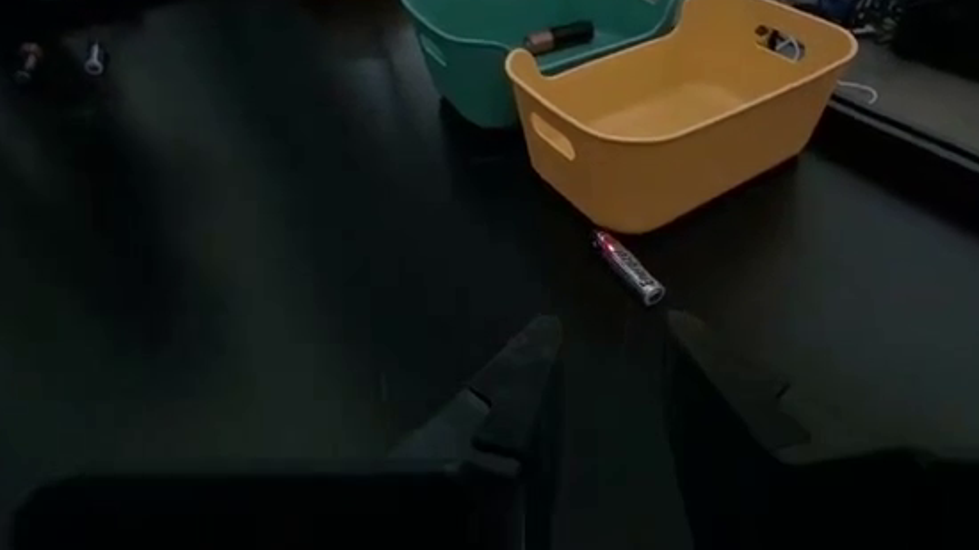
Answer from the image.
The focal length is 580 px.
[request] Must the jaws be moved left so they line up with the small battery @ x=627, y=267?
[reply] No
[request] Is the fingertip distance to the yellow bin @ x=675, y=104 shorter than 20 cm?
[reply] No
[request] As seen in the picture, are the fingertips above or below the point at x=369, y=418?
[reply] Above
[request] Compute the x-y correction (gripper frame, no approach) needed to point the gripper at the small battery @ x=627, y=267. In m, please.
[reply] 0.023 m to the right, 0.041 m down
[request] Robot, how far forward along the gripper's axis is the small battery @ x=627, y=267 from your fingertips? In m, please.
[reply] 0.126 m
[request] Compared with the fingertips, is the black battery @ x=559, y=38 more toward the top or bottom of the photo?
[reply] Top
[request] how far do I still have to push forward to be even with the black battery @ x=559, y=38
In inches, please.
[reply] 13.0 in
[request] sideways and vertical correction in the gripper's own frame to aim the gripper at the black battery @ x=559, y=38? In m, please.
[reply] 0.001 m to the left, 0.045 m up
